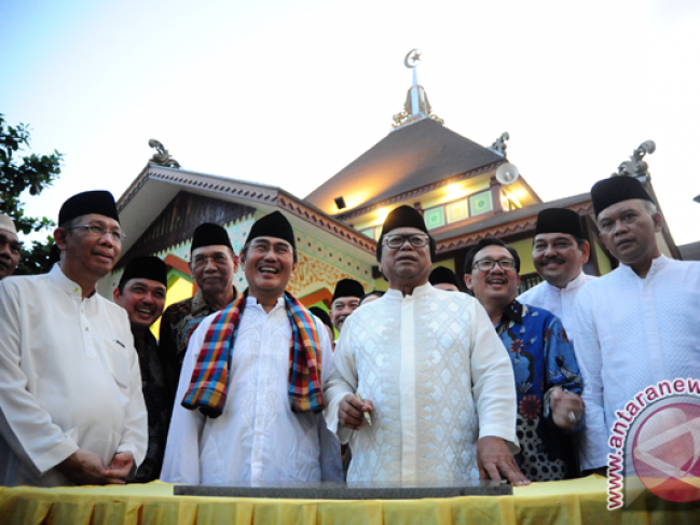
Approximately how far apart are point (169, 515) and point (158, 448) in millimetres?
1734

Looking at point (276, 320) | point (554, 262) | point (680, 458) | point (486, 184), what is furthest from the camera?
point (486, 184)

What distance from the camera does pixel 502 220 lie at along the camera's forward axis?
7.42 meters

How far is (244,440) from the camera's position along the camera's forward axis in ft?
7.53

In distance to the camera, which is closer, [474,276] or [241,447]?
[241,447]

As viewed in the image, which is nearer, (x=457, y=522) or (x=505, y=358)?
(x=457, y=522)

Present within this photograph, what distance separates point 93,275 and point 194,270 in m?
1.17

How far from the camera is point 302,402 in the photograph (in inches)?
91.0

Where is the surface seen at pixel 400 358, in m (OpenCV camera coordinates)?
(0.23, 0.43, 2.22)

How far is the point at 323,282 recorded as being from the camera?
7.58 meters

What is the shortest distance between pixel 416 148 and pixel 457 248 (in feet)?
22.1

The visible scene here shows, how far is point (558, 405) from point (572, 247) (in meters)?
1.33

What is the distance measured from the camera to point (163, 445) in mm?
3058

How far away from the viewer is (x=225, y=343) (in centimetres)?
247

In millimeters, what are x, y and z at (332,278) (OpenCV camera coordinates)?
(-267, 252, 7793)

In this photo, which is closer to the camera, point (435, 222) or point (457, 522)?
point (457, 522)

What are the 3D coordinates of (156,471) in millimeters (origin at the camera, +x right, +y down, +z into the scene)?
(-1162, 1261, 3036)

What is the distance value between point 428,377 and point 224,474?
3.32ft

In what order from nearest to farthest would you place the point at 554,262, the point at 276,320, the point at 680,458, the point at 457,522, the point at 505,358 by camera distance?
the point at 457,522 → the point at 680,458 → the point at 505,358 → the point at 276,320 → the point at 554,262

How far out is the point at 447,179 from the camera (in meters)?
10.6

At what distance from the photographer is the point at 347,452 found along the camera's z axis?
123 inches

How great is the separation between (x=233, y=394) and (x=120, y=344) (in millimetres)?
640

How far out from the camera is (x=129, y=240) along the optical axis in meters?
9.26
